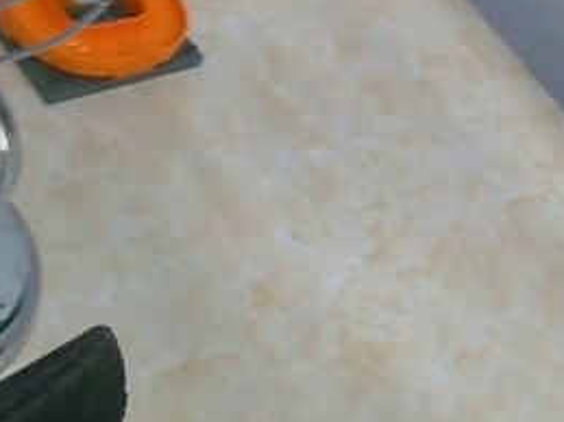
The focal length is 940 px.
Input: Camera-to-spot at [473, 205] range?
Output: The depth is 73.5 centimetres.
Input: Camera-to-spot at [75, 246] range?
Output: The depth is 55.4 centimetres.
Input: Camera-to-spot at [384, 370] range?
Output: The depth is 59.7 centimetres.
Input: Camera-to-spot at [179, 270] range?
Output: The depth is 57.4 centimetres.
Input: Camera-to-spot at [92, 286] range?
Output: The depth is 54.3 centimetres.
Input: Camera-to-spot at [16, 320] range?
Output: The depth is 49.7 centimetres.
